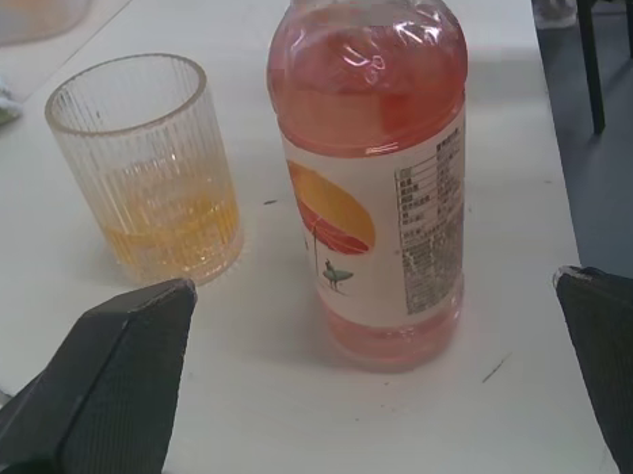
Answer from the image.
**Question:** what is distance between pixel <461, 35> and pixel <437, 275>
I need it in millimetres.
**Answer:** Roughly 82 millimetres.

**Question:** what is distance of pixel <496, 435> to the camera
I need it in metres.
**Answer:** Roughly 0.200 metres.

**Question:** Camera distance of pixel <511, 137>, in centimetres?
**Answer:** Roughly 33.1 centimetres.

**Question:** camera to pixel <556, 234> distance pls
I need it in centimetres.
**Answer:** Roughly 26.9 centimetres.

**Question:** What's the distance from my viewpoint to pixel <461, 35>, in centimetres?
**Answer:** Roughly 16.2 centimetres.

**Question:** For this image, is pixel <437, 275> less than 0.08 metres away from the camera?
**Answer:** Nope.

